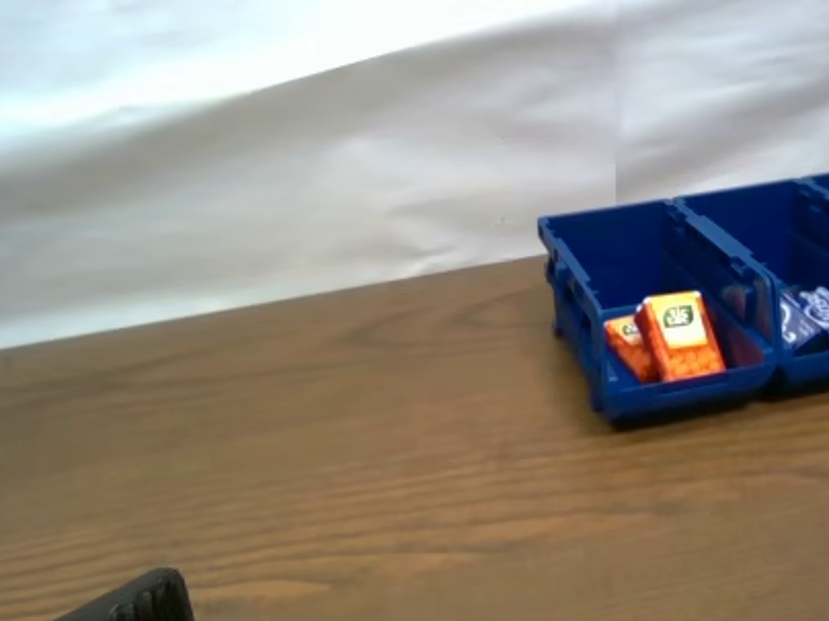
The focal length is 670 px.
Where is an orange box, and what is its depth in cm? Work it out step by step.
Position in the image: (674, 324)
Opposite edges: (665, 296), (691, 376)
Size in pixels = √((691 - 665)² + (376 - 296)²) = 84 px
Physical size ≈ 5.2 cm
Distance = focal length · physical size / size in pixels = 670 · 5.2 / 84 = 41.5 cm
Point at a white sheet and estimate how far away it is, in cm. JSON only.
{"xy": [146, 160], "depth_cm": 53.4}
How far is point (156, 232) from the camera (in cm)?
56.5
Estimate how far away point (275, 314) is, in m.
0.587
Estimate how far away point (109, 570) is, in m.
0.344
